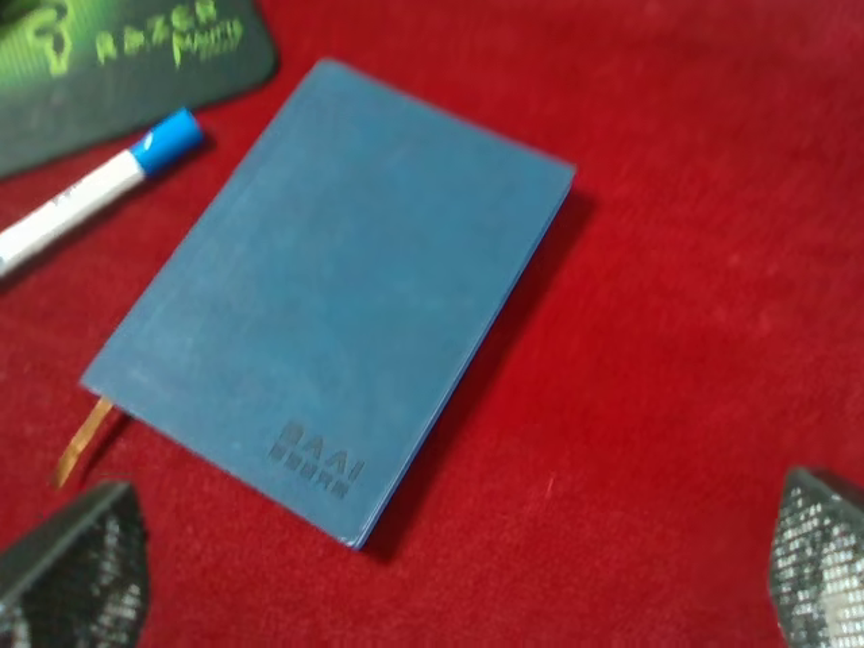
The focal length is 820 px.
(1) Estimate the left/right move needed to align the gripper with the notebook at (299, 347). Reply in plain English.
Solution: Estimate: 0.059 m left.
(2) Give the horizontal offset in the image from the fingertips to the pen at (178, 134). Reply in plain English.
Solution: Best guess: 0.127 m left.
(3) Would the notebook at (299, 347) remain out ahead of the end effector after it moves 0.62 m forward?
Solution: No.
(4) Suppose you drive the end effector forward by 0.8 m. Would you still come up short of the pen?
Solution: No.
